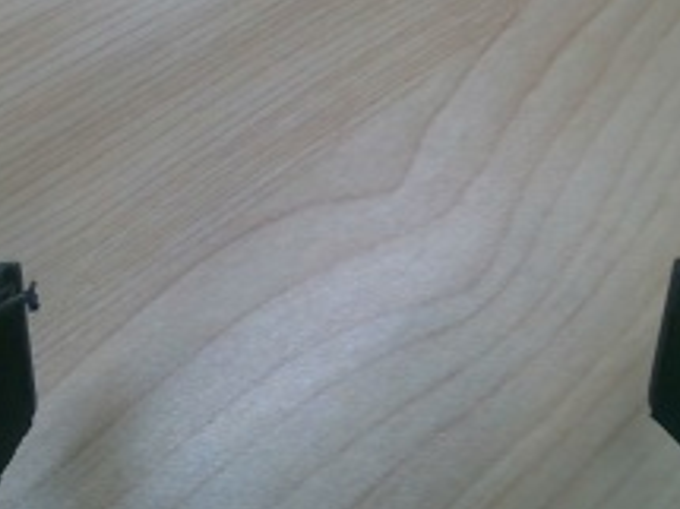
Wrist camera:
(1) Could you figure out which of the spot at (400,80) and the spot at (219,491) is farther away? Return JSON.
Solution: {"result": "spot at (400,80)"}
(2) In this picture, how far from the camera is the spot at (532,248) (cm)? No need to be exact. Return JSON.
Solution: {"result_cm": 14}
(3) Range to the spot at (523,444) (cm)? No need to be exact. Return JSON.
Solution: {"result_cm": 12}
